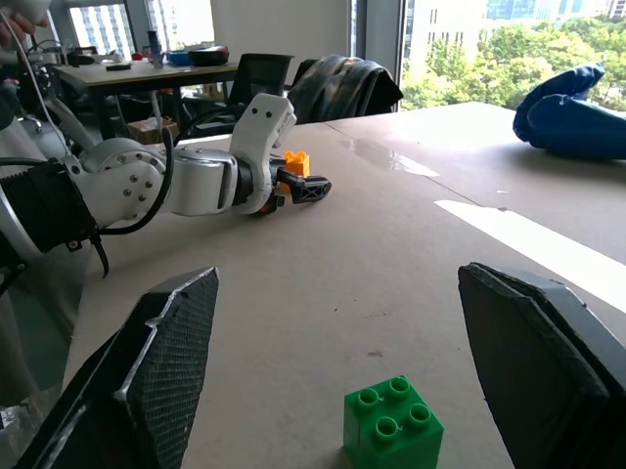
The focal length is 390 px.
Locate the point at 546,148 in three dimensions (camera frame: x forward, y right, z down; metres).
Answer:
(0.574, 0.359, -0.131)

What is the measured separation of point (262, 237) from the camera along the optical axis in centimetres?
38.3

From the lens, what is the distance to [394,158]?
58.3cm

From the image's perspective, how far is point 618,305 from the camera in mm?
274

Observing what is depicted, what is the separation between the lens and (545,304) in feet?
0.23

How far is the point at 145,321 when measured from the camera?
6.9 cm

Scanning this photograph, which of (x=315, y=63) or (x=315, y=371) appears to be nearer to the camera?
(x=315, y=371)

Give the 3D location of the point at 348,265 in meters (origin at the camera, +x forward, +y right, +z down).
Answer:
(0.337, 0.036, 0.027)

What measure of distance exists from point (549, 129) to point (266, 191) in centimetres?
44.5

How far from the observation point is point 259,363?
0.800 ft

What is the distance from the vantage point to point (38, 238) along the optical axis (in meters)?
0.28

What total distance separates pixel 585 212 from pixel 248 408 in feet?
1.29

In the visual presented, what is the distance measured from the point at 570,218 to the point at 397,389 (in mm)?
321

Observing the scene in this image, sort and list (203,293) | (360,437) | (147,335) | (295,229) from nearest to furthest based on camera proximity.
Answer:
(147,335), (203,293), (360,437), (295,229)

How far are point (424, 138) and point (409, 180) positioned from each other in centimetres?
21.0

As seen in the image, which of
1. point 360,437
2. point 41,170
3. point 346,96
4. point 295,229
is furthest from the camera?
point 346,96

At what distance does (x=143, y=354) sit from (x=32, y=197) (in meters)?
0.28

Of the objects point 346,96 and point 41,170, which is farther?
point 346,96

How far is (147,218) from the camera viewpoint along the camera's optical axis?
1.034 ft

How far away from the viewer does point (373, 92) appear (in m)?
1.05

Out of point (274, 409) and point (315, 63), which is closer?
point (274, 409)

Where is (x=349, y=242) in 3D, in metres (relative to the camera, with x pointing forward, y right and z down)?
(0.369, 0.040, 0.008)

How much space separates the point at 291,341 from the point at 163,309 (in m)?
0.20
